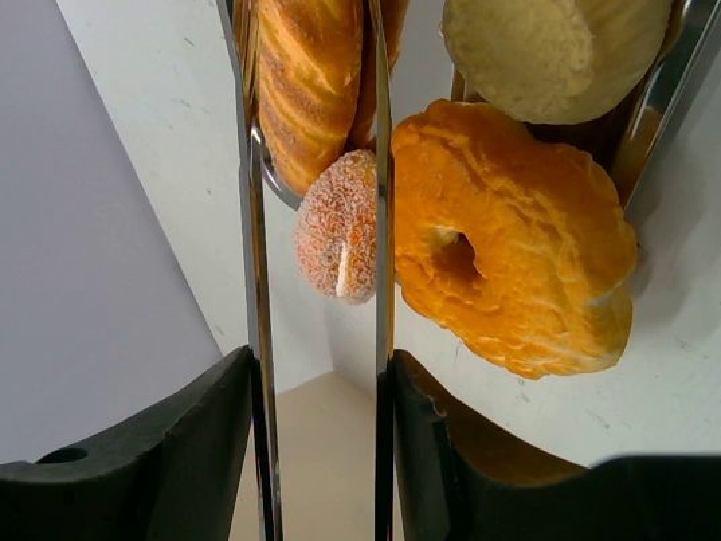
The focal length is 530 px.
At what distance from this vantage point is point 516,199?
18.9cm

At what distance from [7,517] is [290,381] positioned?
781mm

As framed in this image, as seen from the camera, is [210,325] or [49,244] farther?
[210,325]

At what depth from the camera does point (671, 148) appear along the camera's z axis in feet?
0.609

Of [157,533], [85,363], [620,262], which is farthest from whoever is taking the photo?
[85,363]

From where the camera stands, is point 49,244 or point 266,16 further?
point 49,244

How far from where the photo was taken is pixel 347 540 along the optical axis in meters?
0.434

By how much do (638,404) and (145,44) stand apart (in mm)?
464

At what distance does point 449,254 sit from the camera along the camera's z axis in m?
0.263

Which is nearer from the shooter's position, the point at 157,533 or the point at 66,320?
the point at 157,533

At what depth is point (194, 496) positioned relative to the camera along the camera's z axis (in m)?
0.086

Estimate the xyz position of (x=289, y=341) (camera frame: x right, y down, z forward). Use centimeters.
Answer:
(-9.3, 9.3, 67.9)

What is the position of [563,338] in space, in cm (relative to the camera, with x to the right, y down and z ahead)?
(8.1, 2.7, 21.0)

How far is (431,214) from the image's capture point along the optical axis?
23.2 centimetres

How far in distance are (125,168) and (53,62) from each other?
16.8 cm

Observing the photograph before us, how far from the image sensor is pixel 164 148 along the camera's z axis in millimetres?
585

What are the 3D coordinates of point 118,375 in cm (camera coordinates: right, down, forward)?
(-43.8, 19.0, 92.8)

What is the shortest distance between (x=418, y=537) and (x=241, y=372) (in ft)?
0.183

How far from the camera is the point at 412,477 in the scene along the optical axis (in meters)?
0.100

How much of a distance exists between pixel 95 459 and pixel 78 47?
661mm

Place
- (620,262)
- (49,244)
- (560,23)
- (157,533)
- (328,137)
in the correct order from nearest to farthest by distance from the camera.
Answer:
(157,533), (560,23), (620,262), (328,137), (49,244)

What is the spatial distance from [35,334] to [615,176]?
81.0 cm

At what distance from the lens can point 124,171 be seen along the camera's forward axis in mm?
732
